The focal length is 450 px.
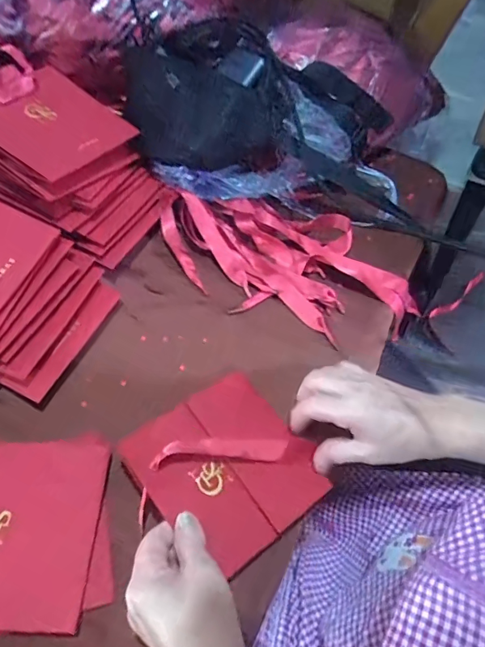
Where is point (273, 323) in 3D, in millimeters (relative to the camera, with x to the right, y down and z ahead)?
(33, 0, 480)

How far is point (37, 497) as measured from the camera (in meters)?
0.38

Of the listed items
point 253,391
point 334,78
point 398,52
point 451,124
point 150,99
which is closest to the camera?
point 253,391

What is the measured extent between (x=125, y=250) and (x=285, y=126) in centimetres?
23.3

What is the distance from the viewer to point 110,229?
50.6 cm

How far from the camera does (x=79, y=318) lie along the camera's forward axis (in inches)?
18.71

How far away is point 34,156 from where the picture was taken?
47.1 cm

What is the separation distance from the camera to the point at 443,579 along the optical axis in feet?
0.87

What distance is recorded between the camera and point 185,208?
0.52 m

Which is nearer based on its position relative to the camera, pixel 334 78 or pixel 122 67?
pixel 334 78

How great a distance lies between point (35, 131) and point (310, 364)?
0.39 metres

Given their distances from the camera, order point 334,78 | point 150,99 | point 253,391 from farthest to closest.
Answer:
1. point 150,99
2. point 334,78
3. point 253,391

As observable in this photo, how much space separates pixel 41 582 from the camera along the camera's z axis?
0.35 meters

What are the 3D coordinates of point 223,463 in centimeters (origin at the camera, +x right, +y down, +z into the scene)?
(-1.6, 12.1, 38.7)

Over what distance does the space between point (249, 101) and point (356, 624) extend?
51.5cm

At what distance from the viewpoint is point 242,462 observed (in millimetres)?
389

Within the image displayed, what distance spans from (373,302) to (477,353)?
2.043 ft

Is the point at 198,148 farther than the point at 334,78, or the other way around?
the point at 198,148

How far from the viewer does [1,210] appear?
46.7cm

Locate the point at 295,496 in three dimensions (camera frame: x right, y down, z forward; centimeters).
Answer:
(4.6, 15.0, 38.8)

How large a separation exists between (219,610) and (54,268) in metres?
0.35

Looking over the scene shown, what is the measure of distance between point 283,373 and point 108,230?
0.834 feet

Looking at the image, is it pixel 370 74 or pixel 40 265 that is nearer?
pixel 40 265
